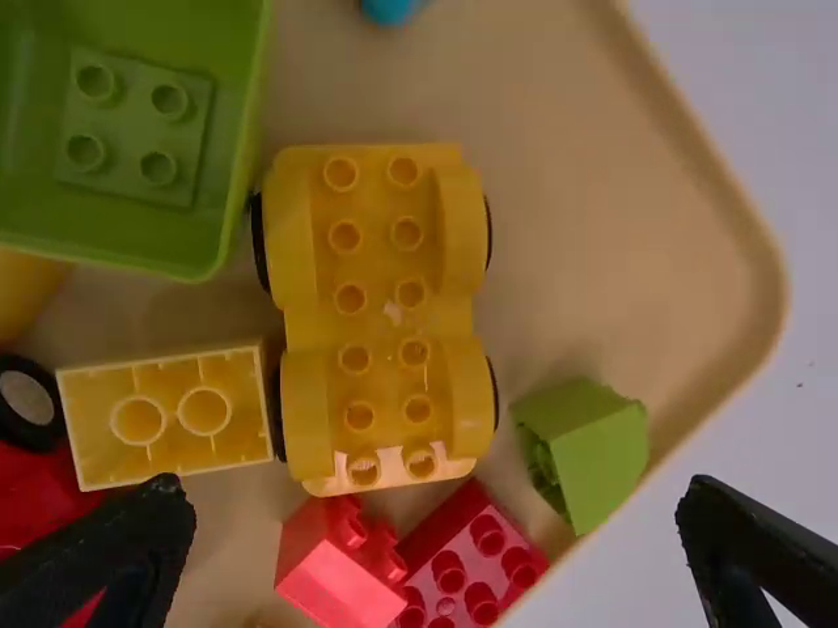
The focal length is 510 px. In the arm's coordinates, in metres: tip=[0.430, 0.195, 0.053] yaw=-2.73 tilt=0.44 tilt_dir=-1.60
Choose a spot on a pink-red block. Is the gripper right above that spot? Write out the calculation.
Pink-red block: pixel (337, 563)
Going straight down, the gripper lands at: (397, 430)
Gap right in the picture ≈ -0.018 m
Gap up in the picture ≈ -0.033 m
Picture right, in the arm's axes = (cos(yaw), sin(yaw)) = (cos(-2.73), sin(-2.73)) = (-0.916, -0.400)
Picture up, in the arm's axes = (-sin(yaw), cos(yaw)) = (0.400, -0.916)
Move = gap right × picture right + gap up × picture up = -0.018 × (-0.916, -0.400) + (-0.033) × (0.400, -0.916) = (0.003, 0.037) m
Goal = tip + move = (0.430, 0.195) + (0.003, 0.037) = (0.433, 0.232) m
Length of the move = √(0.003² + 0.037²) = 0.037 m
Lined up (within 0.02 m)? 0.037 ≥ 0.02, so no
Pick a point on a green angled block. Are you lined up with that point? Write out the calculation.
Green angled block: pixel (589, 453)
Going straight down, the gripper lands at: (397, 430)
Gap right in the picture ≈ 0.055 m
Gap up in the picture ≈ -0.007 m
Picture right, in the arm's axes = (cos(yaw), sin(yaw)) = (cos(-2.73), sin(-2.73)) = (-0.916, -0.400)
Picture up, in the arm's axes = (-sin(yaw), cos(yaw)) = (0.400, -0.916)
Move = gap right × picture right + gap up × picture up = 0.055 × (-0.916, -0.400) + (-0.007) × (0.400, -0.916) = (-0.053, -0.016) m
Goal = tip + move = (0.430, 0.195) + (-0.053, -0.016) = (0.377, 0.179) m
Length of the move = √((-0.053)² + (-0.016)²) = 0.055 m
Lined up (within 0.02 m)? 0.055 ≥ 0.02, so no
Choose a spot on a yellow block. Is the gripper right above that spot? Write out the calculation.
Yellow block: pixel (172, 416)
Going straight down, the gripper lands at: (397, 430)
Gap right in the picture ≈ -0.060 m
Gap up in the picture ≈ 0.008 m
Picture right, in the arm's axes = (cos(yaw), sin(yaw)) = (cos(-2.73), sin(-2.73)) = (-0.916, -0.400)
Picture up, in the arm's axes = (-sin(yaw), cos(yaw)) = (0.400, -0.916)
Move = gap right × picture right + gap up × picture up = -0.060 × (-0.916, -0.400) + 0.008 × (0.400, -0.916) = (0.058, 0.017) m
Goal = tip + move = (0.430, 0.195) + (0.058, 0.017) = (0.488, 0.212) m
Length of the move = √(0.058² + 0.017²) = 0.060 m
Lined up (within 0.02 m)? 0.060 ≥ 0.02, so no
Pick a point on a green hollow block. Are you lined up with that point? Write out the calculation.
Green hollow block: pixel (138, 132)
Going straight down, the gripper lands at: (397, 430)
Gap right in the picture ≈ -0.064 m
Gap up in the picture ≈ 0.079 m
Picture right, in the arm's axes = (cos(yaw), sin(yaw)) = (cos(-2.73), sin(-2.73)) = (-0.916, -0.400)
Picture up, in the arm's axes = (-sin(yaw), cos(yaw)) = (0.400, -0.916)
Move = gap right × picture right + gap up × picture up = -0.064 × (-0.916, -0.400) + 0.079 × (0.400, -0.916) = (0.090, -0.047) m
Goal = tip + move = (0.430, 0.195) + (0.090, -0.047) = (0.520, 0.148) m
Length of the move = √(0.090² + (-0.047)²) = 0.102 m
Lined up (within 0.02 m)? 0.102 ≥ 0.02, so no
